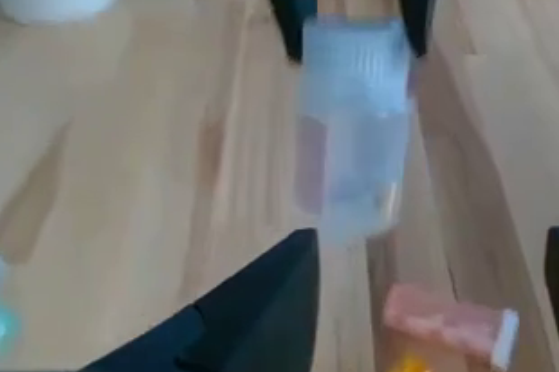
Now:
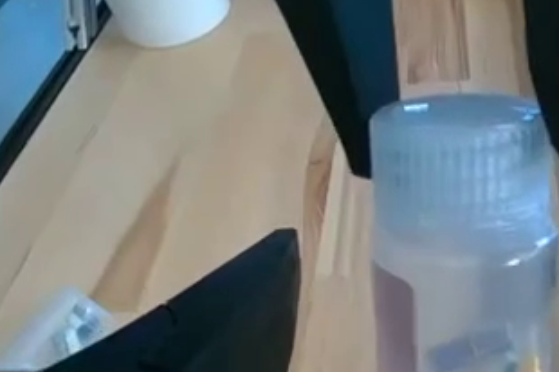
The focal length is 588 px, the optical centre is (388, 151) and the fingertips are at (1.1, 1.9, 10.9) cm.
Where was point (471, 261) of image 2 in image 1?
[360, 111]
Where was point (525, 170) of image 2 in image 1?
[394, 60]
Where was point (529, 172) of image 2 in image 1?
[396, 61]
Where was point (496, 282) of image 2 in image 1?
[374, 126]
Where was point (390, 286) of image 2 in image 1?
[310, 125]
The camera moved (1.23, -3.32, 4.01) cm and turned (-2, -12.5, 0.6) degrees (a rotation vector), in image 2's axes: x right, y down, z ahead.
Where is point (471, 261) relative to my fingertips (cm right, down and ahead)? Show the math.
In image 1: (360, 111)
Lens distortion: small
Without the rotation = (360, 111) rotated by (2, 12.5, -0.6) degrees = (489, 89)
Disparity in y = 89 - 261 = -172 px
Pixels from centre = 89 - 151 = -62 px
Depth = (focal length * move down - pixels from centre * move ahead) / disparity = (588 * (-3.32) - (-62) * 4.01) / (-172) = (-1952.16 - (-248.62)) / (-172) = -1703.54 / (-172) = 9.9 cm
Right of the camera = (x - centre x) * depth / focal length = (471 - 388) * 9.9 / 588 = 1.4 cm
Down from the camera = (y - centre y) * depth / focal length = (261 - 151) * 9.9 / 588 = 1.9 cm
From the fingertips = (right, down, depth) - fingertips = (1.4, 1.9, 9.9) - (1.1, 1.9, 10.9) = (0.3, 0.0, -1.0) cm
If I closed now, would that point be between the fingertips? yes
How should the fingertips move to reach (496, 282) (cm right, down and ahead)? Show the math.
In image 1: (374, 126)
Lens distortion: small
Without the rotation = (374, 126) rotated by (2, 12.5, -0.6) degrees = (503, 104)
Disparity in y = 104 - 282 = -178 px
Pixels from centre = 104 - 151 = -47 px
Depth = (focal length * move down - pixels from centre * move ahead) / disparity = (588 * (-3.32) - (-47) * 4.01) / (-178) = (-1952.16 - (-188.47)) / (-178) = -1763.69 / (-178) = 9.9 cm
Right of the camera = (x - centre x) * depth / focal length = (496 - 388) * 9.9 / 588 = 1.8 cm
Down from the camera = (y - centre y) * depth / focal length = (282 - 151) * 9.9 / 588 = 2.2 cm
From the fingertips = (right, down, depth) - fingertips = (1.8, 2.2, 9.9) - (1.1, 1.9, 10.9) = (0.7, 0.3, -1.0) cm
If I closed now, would that point be between the fingertips? yes
